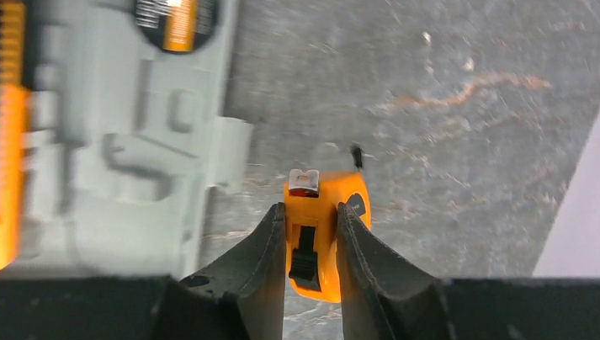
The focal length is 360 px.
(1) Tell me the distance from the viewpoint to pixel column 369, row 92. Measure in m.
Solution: Approx. 0.260 m.
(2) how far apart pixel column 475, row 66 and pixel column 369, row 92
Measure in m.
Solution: Approx. 0.101 m.
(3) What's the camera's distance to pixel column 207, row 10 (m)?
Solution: Approx. 0.195 m.
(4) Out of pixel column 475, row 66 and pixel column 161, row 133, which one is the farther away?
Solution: Pixel column 475, row 66.
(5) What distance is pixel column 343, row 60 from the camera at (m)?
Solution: Approx. 0.248 m.
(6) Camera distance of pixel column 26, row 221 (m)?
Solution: Approx. 0.193 m.
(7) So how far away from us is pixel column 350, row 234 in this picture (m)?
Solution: Approx. 0.106 m.
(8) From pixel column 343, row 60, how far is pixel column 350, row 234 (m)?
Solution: Approx. 0.171 m.
